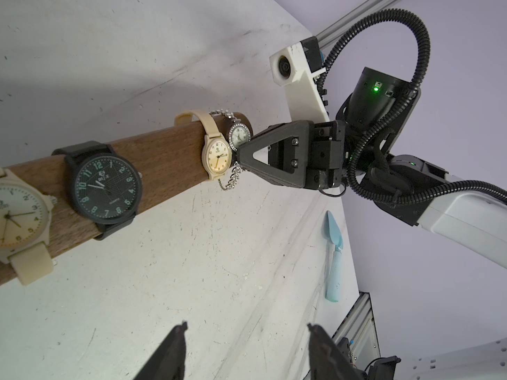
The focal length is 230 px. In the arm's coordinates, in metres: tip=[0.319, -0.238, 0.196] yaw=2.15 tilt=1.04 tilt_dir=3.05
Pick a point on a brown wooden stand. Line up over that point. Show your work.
Brown wooden stand: at (162, 152)
Spot straight below the gripper: (106, 304)
Gap right in the picture ~ -0.006 m (measured in the arm's xy plane; from this camera angle, the point appears right of the landing spot)
Gap up in the picture ~ 0.106 m
Picture right, in the arm's axes = (cos(yaw), sin(yaw)) = (cos(2.15), sin(2.15)) = (-0.547, 0.837)
Picture up, in the arm's axes = (-sin(yaw), cos(yaw)) = (-0.837, -0.547)
Move = gap right * picture right + gap up * picture up = -0.006 * (-0.547, 0.837) + 0.106 * (-0.837, -0.547) = (-0.085, -0.063) m
Goal = tip + move = (0.319, -0.238) + (-0.085, -0.063) = (0.234, -0.301) m
Length of the move = sqrt((-0.085)**2 + (-0.063)**2) = 0.106 m
Lined up before moving (within 0.02 m)? 0.106 >= 0.02, so no
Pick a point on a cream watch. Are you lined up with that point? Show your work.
Cream watch: at (2, 212)
Spot straight below the gripper: (106, 304)
Gap right in the picture ~ -0.079 m
Gap up in the picture ~ 0.049 m
Picture right, in the arm's axes = (cos(yaw), sin(yaw)) = (cos(2.15), sin(2.15)) = (-0.547, 0.837)
Picture up, in the arm's axes = (-sin(yaw), cos(yaw)) = (-0.837, -0.547)
Move = gap right * picture right + gap up * picture up = -0.079 * (-0.547, 0.837) + 0.049 * (-0.837, -0.547) = (0.002, -0.093) m
Goal = tip + move = (0.319, -0.238) + (0.002, -0.093) = (0.321, -0.331) m
Length of the move = sqrt(0.002**2 + (-0.093)**2) = 0.093 m
Lined up (within 0.02 m)? 0.093 >= 0.02, so no
